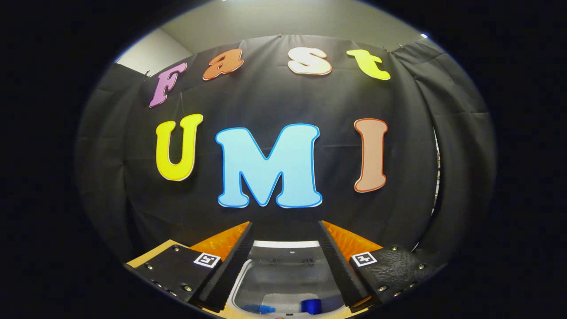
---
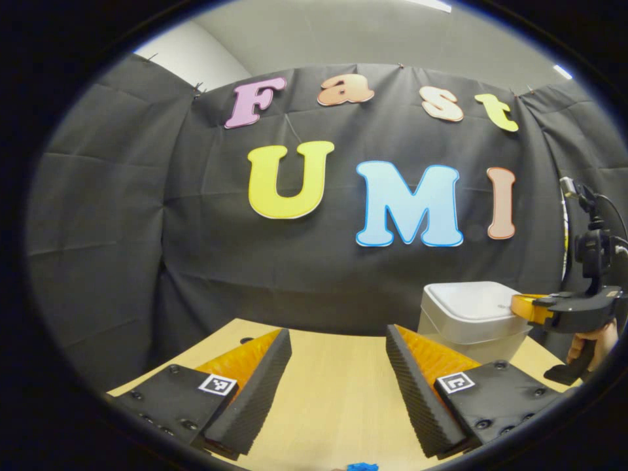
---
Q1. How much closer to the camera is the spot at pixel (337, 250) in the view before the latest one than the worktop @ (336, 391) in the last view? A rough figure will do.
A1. 31 cm

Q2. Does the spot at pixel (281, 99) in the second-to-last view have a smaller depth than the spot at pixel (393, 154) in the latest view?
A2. yes

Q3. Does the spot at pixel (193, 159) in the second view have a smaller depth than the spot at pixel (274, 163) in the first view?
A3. no

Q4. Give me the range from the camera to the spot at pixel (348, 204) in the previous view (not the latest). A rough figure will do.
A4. 44 cm

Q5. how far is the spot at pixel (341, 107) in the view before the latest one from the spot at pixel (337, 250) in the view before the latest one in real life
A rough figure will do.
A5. 48 cm

